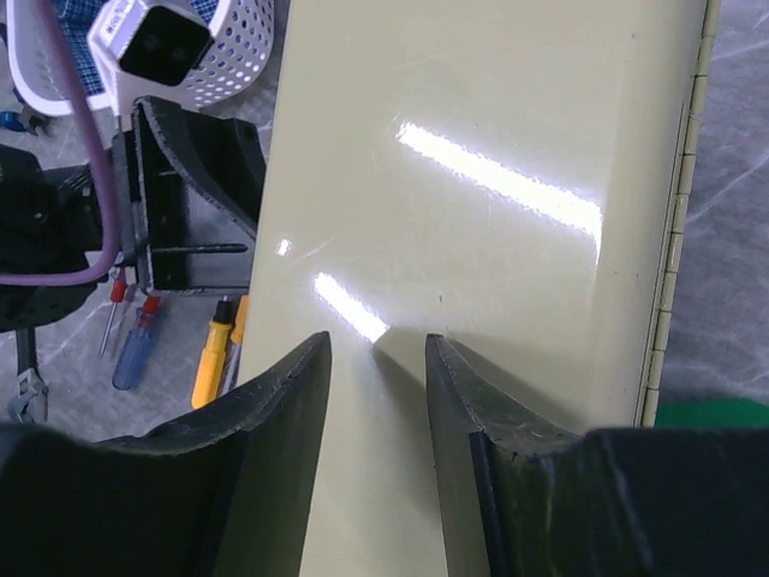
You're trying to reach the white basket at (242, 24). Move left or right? left
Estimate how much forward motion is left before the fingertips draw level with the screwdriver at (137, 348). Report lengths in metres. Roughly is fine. 0.15 m
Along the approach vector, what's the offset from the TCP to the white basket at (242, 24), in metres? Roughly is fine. 0.30 m
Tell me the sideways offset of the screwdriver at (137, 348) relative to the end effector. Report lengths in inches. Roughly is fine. left 9 in
